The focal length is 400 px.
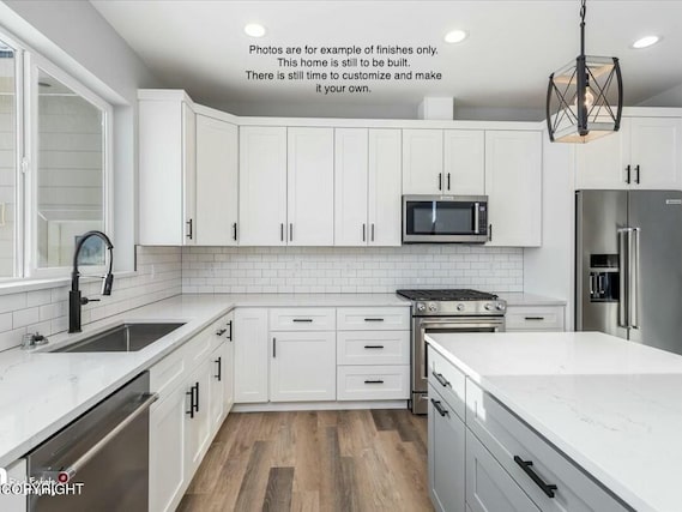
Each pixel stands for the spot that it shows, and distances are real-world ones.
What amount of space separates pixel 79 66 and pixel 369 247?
2591mm

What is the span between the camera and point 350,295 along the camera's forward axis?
3.71m

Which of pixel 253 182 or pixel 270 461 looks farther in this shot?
pixel 253 182

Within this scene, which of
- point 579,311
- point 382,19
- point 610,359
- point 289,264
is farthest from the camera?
point 289,264

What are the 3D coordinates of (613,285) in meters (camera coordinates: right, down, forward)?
(2.14, 0.23, 3.15)

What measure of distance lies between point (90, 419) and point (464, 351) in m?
1.35

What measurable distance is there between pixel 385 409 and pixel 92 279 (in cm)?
241

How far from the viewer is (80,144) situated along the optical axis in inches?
95.5

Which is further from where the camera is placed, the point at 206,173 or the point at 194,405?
the point at 206,173

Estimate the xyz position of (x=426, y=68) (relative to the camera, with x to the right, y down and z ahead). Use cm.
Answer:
(66, -144, 308)

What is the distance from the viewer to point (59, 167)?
87.1 inches

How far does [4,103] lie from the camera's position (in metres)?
1.85

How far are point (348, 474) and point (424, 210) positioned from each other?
2.14 m

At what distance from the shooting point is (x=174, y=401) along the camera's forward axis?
6.10 feet

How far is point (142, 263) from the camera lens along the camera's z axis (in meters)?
2.94

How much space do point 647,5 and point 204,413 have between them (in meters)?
3.48

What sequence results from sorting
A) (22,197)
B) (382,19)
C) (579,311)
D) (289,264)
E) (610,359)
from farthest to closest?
(289,264)
(579,311)
(382,19)
(22,197)
(610,359)

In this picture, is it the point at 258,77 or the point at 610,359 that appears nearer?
the point at 610,359

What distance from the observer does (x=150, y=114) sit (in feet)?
9.52

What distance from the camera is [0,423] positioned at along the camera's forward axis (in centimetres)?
94

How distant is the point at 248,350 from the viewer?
3.25 m

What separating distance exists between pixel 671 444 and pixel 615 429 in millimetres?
100

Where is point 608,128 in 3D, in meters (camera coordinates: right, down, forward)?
(1.00, -0.47, 1.50)
